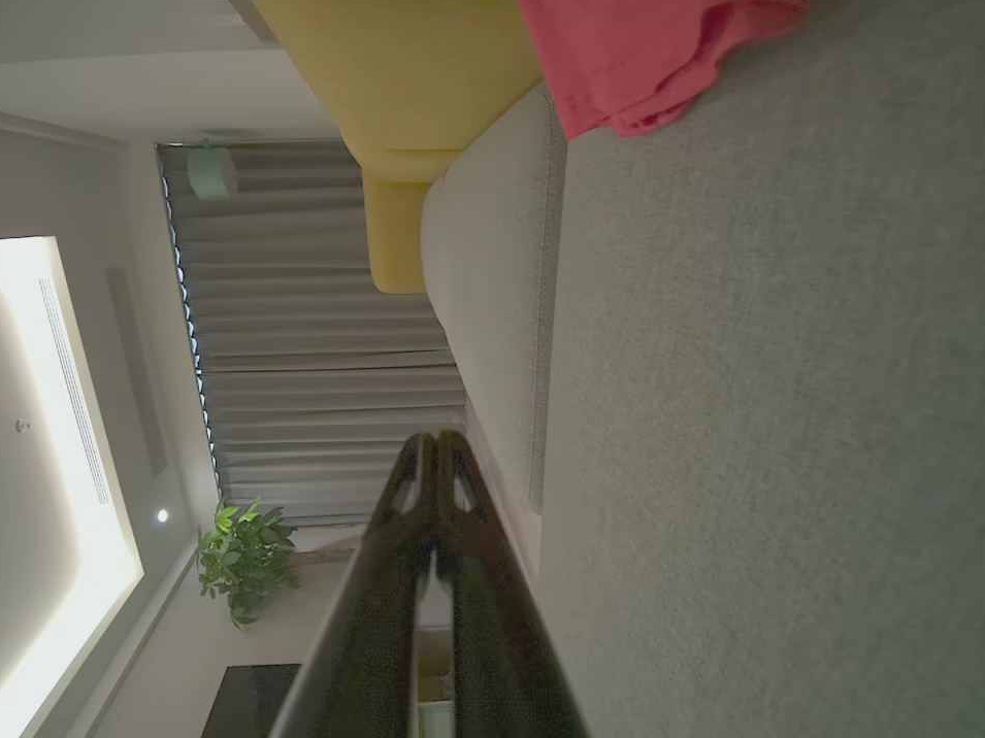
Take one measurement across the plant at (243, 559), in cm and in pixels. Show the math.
Real span ≈ 71.3 cm
Opposite edges: (201, 594), (286, 525)
Span in pixels = √((286 - 201)² + (594 - 525)²) = 109 px
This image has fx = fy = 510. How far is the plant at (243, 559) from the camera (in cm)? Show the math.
Depth = focal length · real span / span in pixels = 510 · 71.3 / 109 = 333.6 cm
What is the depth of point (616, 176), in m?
0.251
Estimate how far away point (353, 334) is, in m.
3.790
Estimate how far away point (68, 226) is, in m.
2.838
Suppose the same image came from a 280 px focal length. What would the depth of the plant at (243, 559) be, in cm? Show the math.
Depth = focal length · real span / span in pixels = 280 · 71.3 / 109 = 183.2 cm
